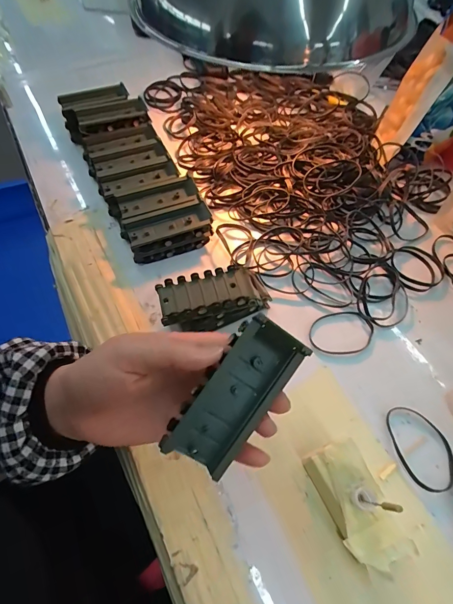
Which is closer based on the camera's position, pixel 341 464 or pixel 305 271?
pixel 341 464

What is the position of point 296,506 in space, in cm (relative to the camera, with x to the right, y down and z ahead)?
(5.6, 16.3, 26.9)

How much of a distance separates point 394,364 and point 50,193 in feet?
1.508

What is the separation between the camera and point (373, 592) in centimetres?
24.1

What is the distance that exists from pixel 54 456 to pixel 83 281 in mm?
199

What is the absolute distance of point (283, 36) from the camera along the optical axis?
1.055 ft

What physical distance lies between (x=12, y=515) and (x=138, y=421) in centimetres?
25.6

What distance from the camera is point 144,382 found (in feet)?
0.668

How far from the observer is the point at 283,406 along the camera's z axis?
0.210 metres

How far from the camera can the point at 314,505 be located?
270mm

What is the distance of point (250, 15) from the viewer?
0.317 metres

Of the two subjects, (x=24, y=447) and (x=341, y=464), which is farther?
(x=341, y=464)

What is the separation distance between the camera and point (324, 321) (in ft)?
1.177

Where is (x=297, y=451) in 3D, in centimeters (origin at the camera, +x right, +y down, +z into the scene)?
(6.1, 12.9, 29.0)

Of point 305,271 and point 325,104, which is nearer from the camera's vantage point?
point 305,271

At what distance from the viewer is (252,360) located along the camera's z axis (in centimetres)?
20.8

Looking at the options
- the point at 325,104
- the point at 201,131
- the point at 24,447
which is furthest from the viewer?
the point at 325,104

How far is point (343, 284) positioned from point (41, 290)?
69.9cm

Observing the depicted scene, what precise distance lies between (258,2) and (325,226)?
234mm

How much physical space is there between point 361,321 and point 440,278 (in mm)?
118

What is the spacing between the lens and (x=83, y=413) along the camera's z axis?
0.214 metres

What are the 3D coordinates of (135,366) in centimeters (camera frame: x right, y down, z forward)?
(-5.3, 3.8, 19.7)

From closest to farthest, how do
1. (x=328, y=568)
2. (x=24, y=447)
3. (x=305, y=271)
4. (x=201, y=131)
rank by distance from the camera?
1. (x=24, y=447)
2. (x=328, y=568)
3. (x=305, y=271)
4. (x=201, y=131)
